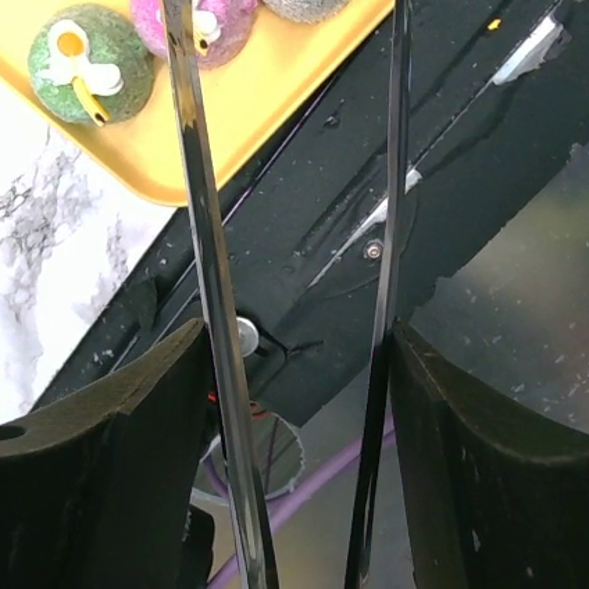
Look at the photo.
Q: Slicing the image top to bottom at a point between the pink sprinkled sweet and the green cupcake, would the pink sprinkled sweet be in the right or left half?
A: right
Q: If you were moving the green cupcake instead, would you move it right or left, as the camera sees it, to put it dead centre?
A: right
